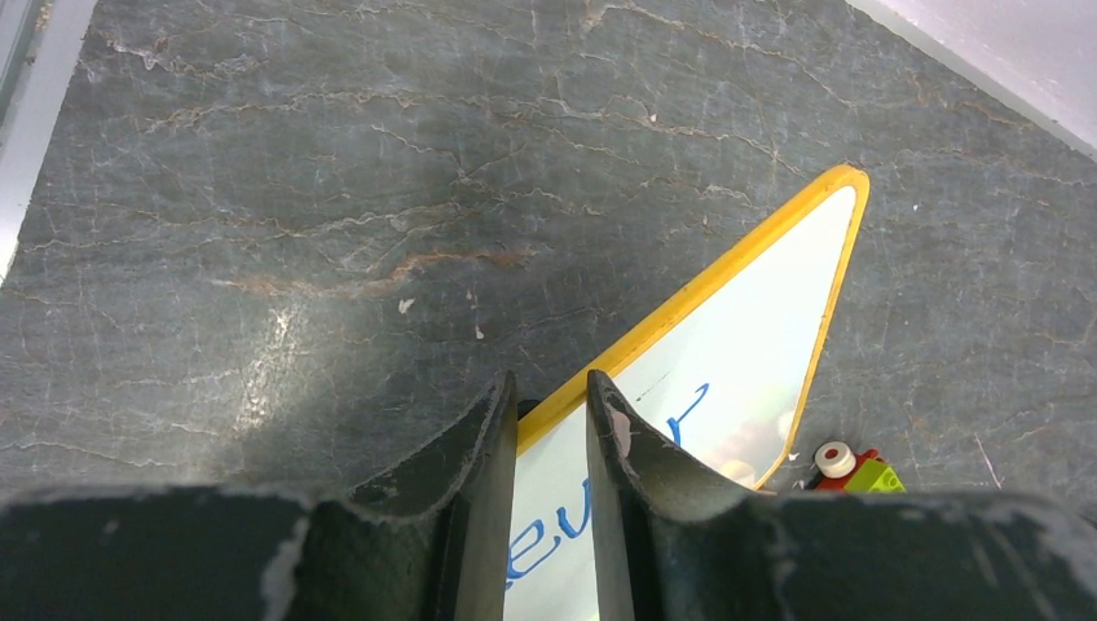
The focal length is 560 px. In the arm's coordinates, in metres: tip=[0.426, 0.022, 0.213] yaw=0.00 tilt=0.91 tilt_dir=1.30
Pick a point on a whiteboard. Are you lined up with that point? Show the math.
Whiteboard: at (714, 361)
Spot straight below the gripper: (443, 339)
Error right in the image ≈ 0.074 m
Error up in the image ≈ -0.001 m
Image right, in the arm's axes = (cos(yaw), sin(yaw)) = (cos(0.00), sin(0.00)) = (1.000, 0.000)
Image up, in the arm's axes = (-sin(yaw), cos(yaw)) = (0.000, 1.000)
Move = error right × image right + error up × image up = 0.074 × (1.000, 0.000) + (-0.001) × (0.000, 1.000) = (0.074, -0.001) m
Target = tip + move = (0.426, 0.022) + (0.074, -0.001) = (0.500, 0.021) m
Distance to move = √(0.074² + (-0.001)²) = 0.074 m
Lined up (within 0.02 m)? 0.074 ≥ 0.02, so no
